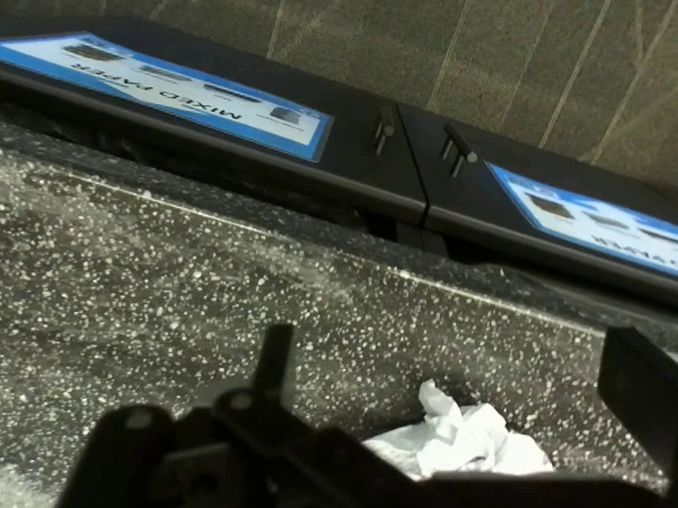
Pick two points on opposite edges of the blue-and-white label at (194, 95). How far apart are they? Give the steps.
Real size ≈ 28.7 cm
Endpoints: (19, 39), (326, 138)
Apparent size = √((326 - 19)² + (138 - 39)²) = 323 px
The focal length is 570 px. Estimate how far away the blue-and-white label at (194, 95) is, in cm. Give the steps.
Depth = focal length × real size / apparent size = 570 × 28.7 / 323 = 50.6 cm
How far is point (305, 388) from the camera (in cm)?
30.0
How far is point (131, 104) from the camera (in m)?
0.434
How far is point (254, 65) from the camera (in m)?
0.829
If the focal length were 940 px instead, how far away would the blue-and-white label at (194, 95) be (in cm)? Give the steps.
Depth = focal length × real size / apparent size = 940 × 28.7 / 323 = 83.5 cm
